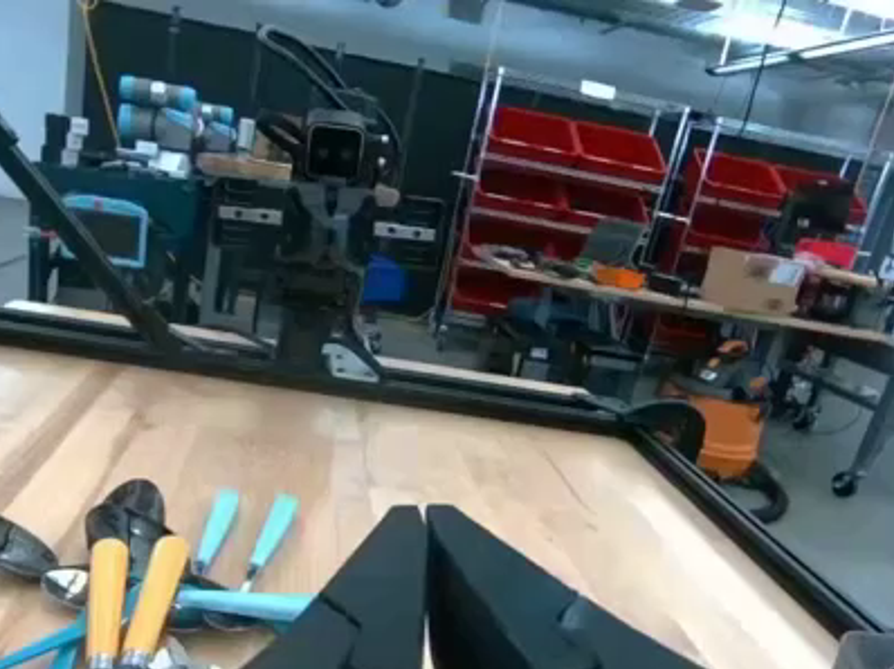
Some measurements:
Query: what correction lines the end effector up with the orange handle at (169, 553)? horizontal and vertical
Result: Left: 107 mm, down: 154 mm.
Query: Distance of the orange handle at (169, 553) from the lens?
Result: 392 mm.
